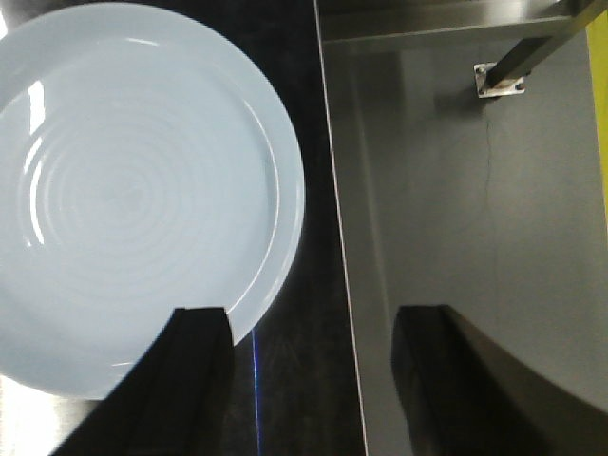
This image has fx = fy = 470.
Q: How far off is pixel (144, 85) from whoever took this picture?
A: around 246 mm
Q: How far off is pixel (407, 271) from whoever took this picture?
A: around 1036 mm
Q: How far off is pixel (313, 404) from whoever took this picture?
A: around 230 mm
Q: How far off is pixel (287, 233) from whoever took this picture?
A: around 226 mm
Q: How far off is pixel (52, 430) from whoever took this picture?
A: around 232 mm
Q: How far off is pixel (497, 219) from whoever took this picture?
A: around 1027 mm
